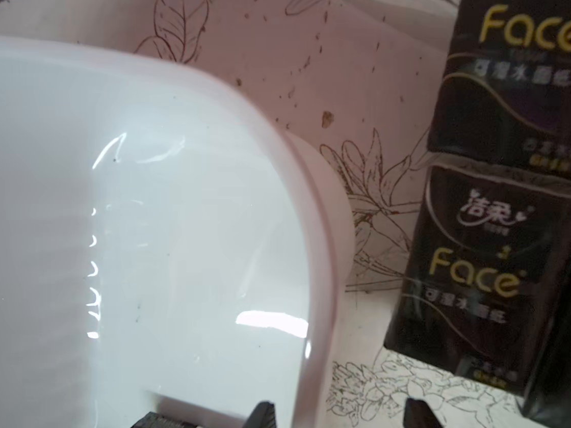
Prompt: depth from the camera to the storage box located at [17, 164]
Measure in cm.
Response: I'd estimate 17.0cm.

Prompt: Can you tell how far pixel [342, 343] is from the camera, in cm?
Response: Its depth is about 14.8cm.

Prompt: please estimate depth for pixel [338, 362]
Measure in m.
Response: The camera is 0.150m from pixel [338, 362].

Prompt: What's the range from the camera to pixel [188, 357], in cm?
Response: 18.6cm.

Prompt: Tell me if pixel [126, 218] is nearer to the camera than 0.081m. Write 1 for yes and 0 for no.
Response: 0

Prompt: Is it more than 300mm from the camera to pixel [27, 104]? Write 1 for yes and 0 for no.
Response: 0

